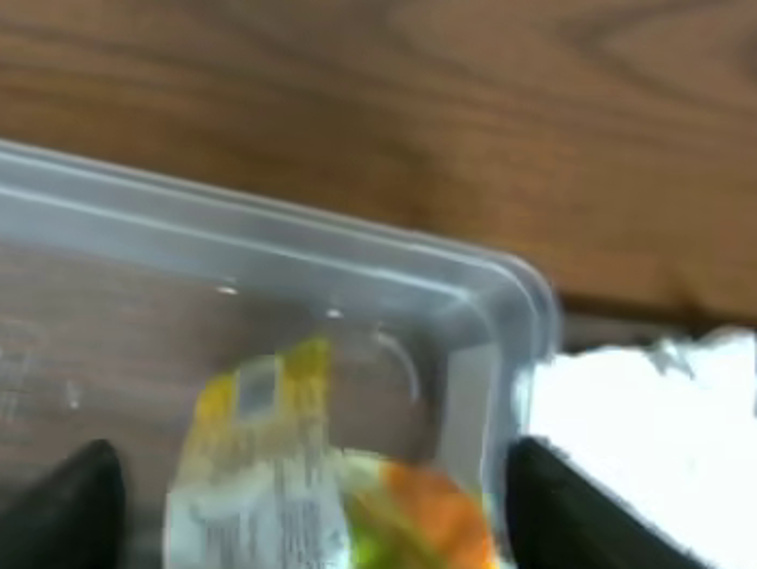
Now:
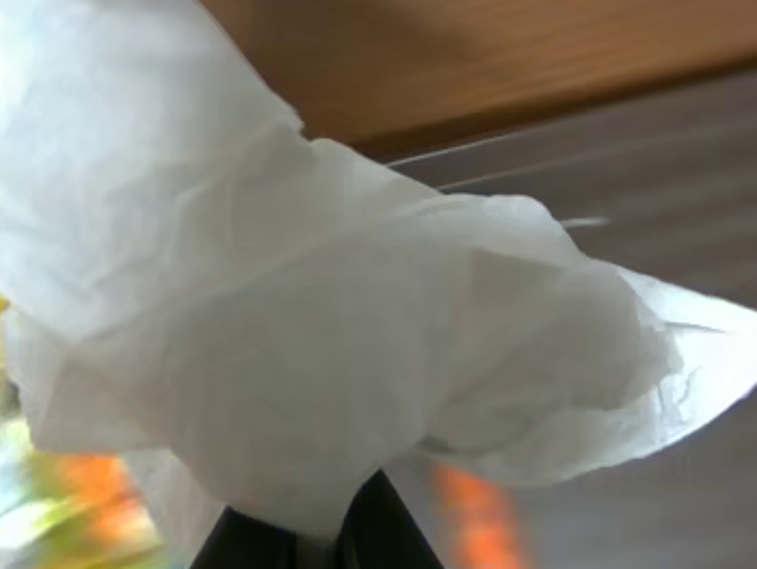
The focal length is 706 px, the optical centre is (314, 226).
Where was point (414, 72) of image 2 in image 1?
[652, 258]
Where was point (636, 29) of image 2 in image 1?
out of view
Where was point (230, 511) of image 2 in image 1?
on the gripper
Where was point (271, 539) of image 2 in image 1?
on the gripper
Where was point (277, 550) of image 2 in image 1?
on the gripper
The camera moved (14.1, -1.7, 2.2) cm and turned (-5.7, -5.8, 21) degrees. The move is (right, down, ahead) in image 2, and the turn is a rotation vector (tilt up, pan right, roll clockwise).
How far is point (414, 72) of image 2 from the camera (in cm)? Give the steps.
Match in image 1: (652, 258)
Lens distortion: small
With the camera's turn undone = (652, 258) rotated by (5.7, 5.8, -21) degrees = (722, 44)
Parallax in x = 722 - 414 = 308 px
Pixels from centre = 722 - 314 = 408 px
Depth = (focal length * move right - pixels from centre * move ahead) / parallax = (706 * 14.1 - 408 * 2.2) / 308 = (9954.6 - 897.6) / 308 = 9057 / 308 = 29.4 cm
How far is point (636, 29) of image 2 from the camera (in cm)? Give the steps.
Match in image 1: out of view, so can't triangulate
Depth ≈ 28.7 cm
